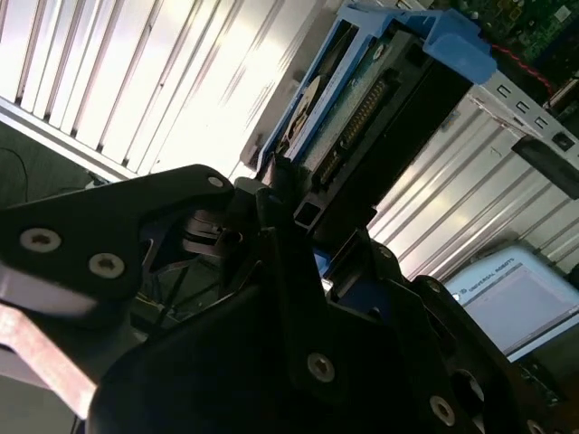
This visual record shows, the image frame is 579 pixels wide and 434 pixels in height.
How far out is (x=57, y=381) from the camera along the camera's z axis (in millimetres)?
61

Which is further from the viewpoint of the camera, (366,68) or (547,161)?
(547,161)

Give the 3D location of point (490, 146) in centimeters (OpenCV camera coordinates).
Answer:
(27.3, -9.3, 47.9)

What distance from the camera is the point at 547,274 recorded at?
53.7cm

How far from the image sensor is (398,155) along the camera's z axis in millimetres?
114

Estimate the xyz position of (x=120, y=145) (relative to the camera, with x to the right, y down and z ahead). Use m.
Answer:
(-0.242, -0.102, 0.518)

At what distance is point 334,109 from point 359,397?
0.108m

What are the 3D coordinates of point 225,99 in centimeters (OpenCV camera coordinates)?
(-8.2, -15.3, 47.4)

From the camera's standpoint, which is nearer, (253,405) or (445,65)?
(253,405)

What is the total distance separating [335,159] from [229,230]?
0.043 metres

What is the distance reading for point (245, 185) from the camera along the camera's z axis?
0.400ft

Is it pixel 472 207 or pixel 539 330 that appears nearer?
pixel 472 207

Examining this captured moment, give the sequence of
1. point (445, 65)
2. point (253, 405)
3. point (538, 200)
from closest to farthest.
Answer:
1. point (253, 405)
2. point (445, 65)
3. point (538, 200)

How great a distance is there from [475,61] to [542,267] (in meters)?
0.560

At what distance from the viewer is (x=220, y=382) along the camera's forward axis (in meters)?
0.061

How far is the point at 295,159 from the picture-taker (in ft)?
0.514

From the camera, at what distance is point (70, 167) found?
1493 mm

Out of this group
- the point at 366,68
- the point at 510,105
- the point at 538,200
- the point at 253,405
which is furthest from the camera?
the point at 538,200

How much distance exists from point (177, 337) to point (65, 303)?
2.0 cm

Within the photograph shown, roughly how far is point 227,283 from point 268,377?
4.2cm

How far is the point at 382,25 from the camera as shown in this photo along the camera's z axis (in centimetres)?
12.5

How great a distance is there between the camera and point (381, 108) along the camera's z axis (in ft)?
0.361

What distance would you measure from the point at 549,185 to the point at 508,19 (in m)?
0.243
